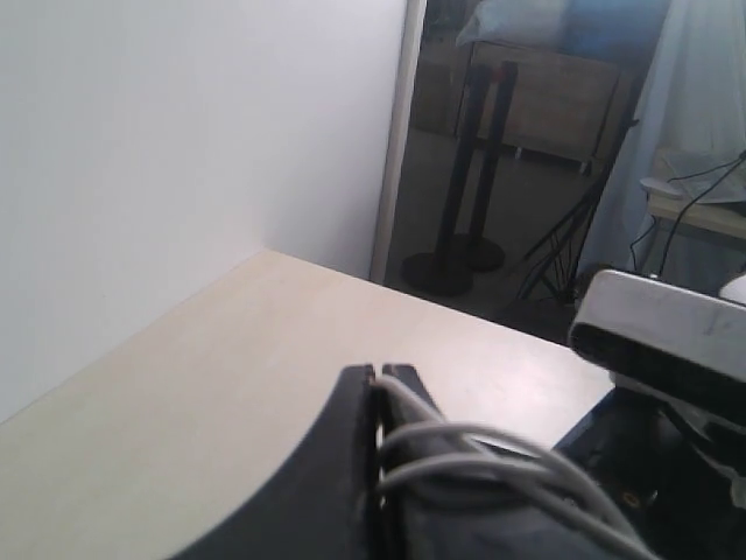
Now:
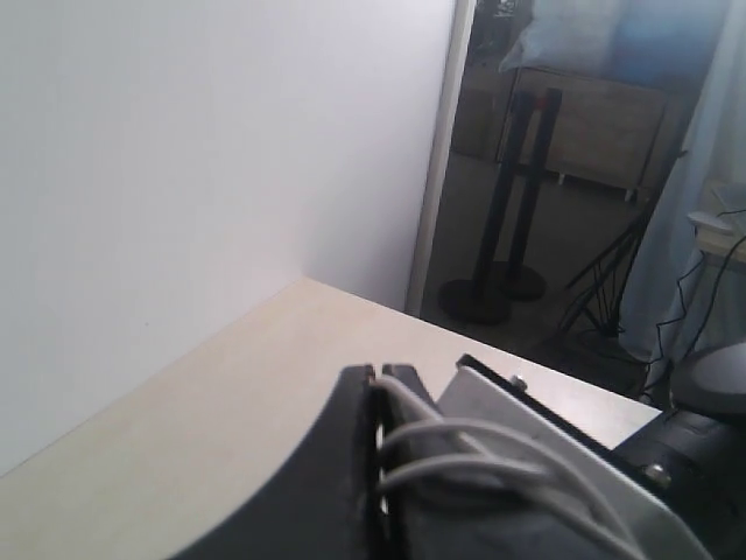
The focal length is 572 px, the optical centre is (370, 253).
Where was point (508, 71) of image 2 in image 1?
[465, 45]
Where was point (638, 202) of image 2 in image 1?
[592, 173]
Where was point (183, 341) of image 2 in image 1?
[143, 314]
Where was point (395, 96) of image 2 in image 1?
[353, 64]
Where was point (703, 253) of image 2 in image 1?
[654, 218]
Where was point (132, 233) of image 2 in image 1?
[84, 202]
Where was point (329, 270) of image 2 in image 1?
[291, 242]
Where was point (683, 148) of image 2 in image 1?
[635, 118]
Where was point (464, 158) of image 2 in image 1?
[423, 133]
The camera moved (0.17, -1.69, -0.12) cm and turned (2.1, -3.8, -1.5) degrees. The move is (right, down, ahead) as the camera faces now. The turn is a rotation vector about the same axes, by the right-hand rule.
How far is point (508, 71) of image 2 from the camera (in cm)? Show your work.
In image 1: (465, 45)
Lens distortion: small
Without the rotation = (465, 45) rotated by (-2.1, 3.8, 1.5) degrees = (508, 69)
Parallax in y = 69 - 71 = -2 px, too small to triangulate
Depth: about 355.3 cm
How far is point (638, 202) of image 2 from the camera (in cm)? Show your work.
In image 1: (592, 173)
Lens distortion: small
Without the rotation = (592, 173) rotated by (-2.1, 3.8, 1.5) degrees = (638, 199)
Parallax in y = 199 - 202 = -3 px, too small to triangulate
Depth: about 359.7 cm
